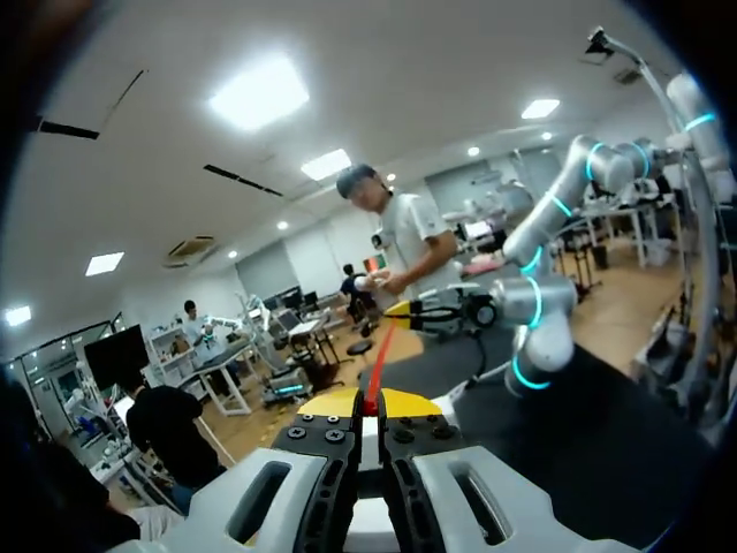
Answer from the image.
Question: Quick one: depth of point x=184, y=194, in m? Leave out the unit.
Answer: 1.91

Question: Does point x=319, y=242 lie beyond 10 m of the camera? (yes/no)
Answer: no

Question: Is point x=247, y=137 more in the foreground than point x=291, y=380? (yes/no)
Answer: yes

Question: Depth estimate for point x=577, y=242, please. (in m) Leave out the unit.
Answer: 3.01

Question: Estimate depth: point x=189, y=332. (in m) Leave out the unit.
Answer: 2.78

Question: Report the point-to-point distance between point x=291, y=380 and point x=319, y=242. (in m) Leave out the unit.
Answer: 3.47

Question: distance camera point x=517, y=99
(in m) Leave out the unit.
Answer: 2.35

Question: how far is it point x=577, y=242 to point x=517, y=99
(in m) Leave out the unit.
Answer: 2.50

